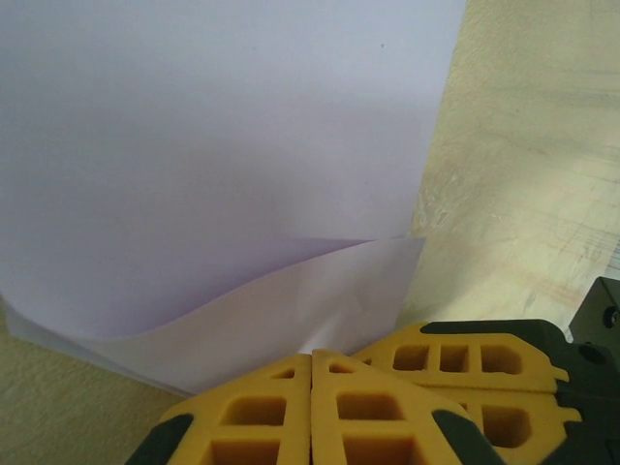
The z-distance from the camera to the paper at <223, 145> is 6.7cm.
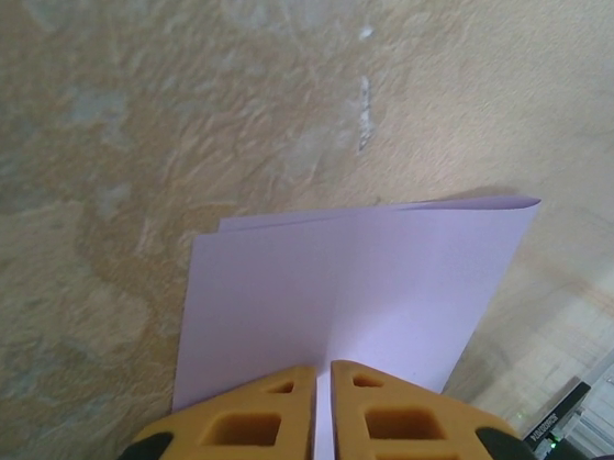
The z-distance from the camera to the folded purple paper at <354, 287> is 8.6cm.
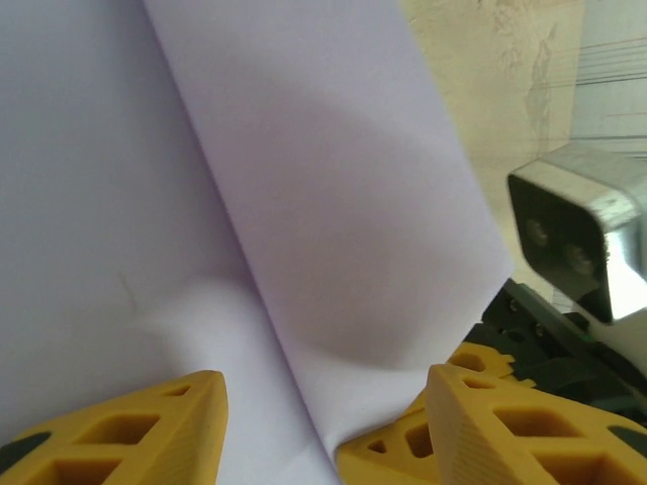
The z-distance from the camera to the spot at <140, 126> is 8.3cm.
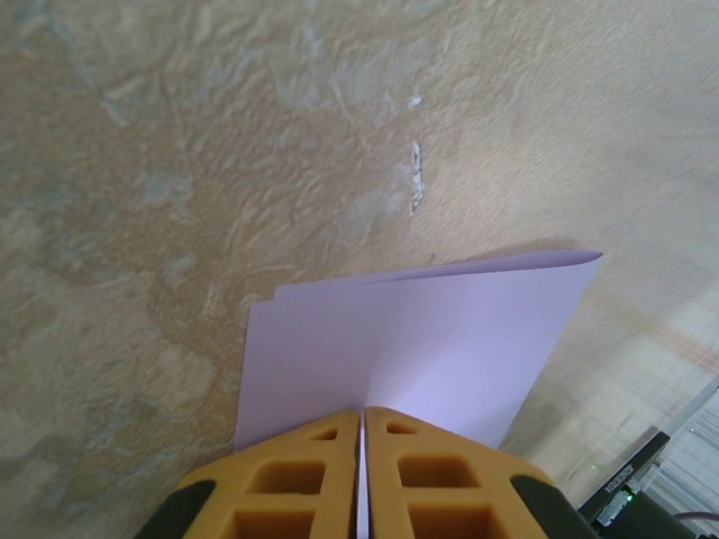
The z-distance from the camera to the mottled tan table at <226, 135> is 4.8cm.
